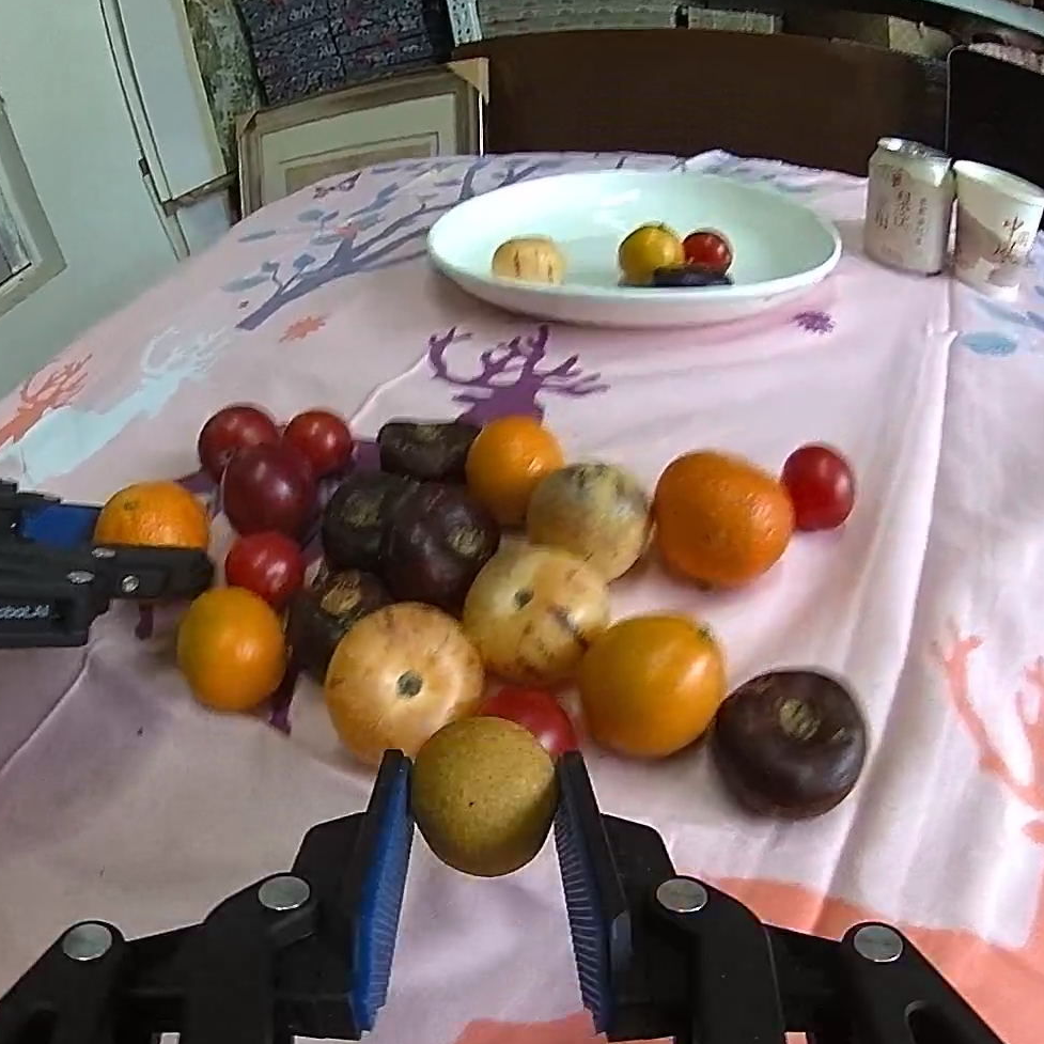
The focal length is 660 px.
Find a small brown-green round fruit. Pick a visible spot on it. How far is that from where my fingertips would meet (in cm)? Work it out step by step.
Where the fingertips would meet: pixel (491, 786), depth: about 12.9 cm
Small brown-green round fruit: pixel (484, 796), depth: about 10.6 cm
Forward = object depth - fingertip depth = 10.6 - 12.9 = -2.3 cm
Right of the fingertips: about -0.1 cm
Down from the fingertips: about -0.5 cm
Total distance = sqrt(forward^2 + right^2 + down^2) = sqrt((-2.3)^2 + (-0.1)^2 + (-0.5)^2) = 2.4 cm
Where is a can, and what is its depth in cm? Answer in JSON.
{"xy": [906, 203], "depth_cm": 30.9}
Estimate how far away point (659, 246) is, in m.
0.31
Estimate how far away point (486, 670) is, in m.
0.18
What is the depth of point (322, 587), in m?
0.21
